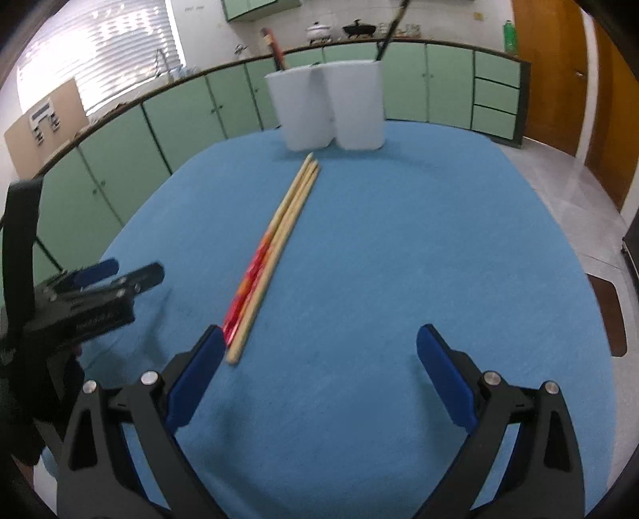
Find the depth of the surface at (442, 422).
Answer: The camera is 4 in from the surface at (442, 422).
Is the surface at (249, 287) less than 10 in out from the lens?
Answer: Yes
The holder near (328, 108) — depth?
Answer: Looks like 11 in.
